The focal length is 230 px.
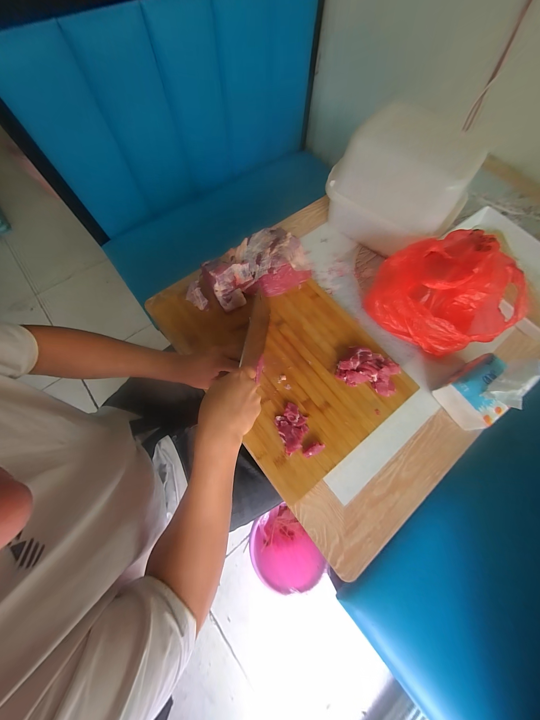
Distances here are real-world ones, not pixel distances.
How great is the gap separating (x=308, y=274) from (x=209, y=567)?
1.743 feet

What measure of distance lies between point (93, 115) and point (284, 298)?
3.589ft

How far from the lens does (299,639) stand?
99.4 cm

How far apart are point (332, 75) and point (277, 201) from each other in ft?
1.744

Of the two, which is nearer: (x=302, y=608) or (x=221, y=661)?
(x=221, y=661)

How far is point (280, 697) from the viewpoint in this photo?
88.4 centimetres

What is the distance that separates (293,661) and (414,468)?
1172 mm

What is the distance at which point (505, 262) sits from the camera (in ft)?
1.395

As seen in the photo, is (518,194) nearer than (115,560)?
No

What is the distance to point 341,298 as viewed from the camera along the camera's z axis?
1.891 ft

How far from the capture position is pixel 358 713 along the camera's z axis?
0.873 meters

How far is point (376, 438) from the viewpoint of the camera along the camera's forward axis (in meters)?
0.466

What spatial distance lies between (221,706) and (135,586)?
1248mm

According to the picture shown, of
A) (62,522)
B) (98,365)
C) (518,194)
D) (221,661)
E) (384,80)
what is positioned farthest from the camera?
(384,80)

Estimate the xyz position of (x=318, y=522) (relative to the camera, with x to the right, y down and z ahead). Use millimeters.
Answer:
(89, 298, 421)

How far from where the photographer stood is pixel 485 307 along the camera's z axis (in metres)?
0.458

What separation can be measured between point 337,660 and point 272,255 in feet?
5.243

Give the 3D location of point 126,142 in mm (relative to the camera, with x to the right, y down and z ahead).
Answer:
(-602, -915, 967)

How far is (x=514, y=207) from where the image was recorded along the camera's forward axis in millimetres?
710

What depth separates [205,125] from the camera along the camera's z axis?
100.9 centimetres

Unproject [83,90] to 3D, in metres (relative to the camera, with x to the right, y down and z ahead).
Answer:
(-0.639, -0.924, 0.788)

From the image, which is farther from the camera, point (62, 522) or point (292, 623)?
point (292, 623)

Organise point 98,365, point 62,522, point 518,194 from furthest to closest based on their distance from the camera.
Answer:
point 518,194 → point 98,365 → point 62,522
